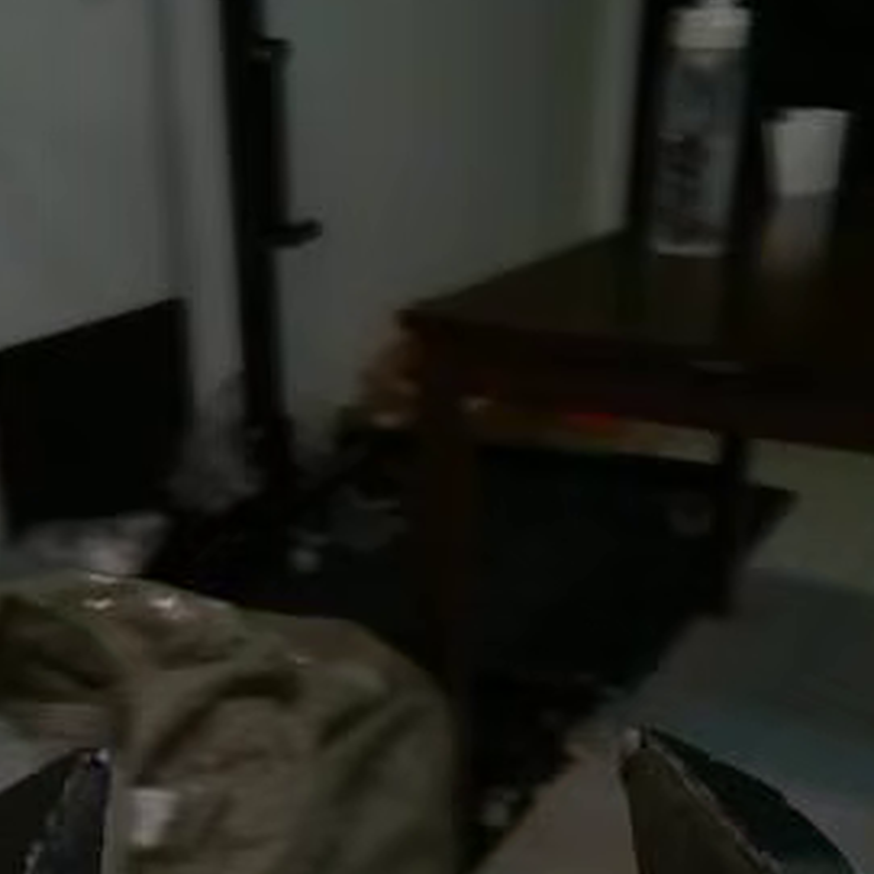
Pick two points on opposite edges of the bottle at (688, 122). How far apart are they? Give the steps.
True size ≈ 8.3 cm
Edges: (660, 120), (741, 126)
Size in pixels = √((741 - 660)² + (126 - 120)²) = 81 px
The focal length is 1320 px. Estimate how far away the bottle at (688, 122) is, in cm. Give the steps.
Depth = focal length × true size / size in pixels = 1320 × 8.3 / 81 = 135.3 cm
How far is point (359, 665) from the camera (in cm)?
112.4
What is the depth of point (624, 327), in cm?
104.6
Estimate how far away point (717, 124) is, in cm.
129.0
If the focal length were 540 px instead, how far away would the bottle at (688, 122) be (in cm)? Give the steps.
Depth = focal length × true size / size in pixels = 540 × 8.3 / 81 = 55.3 cm
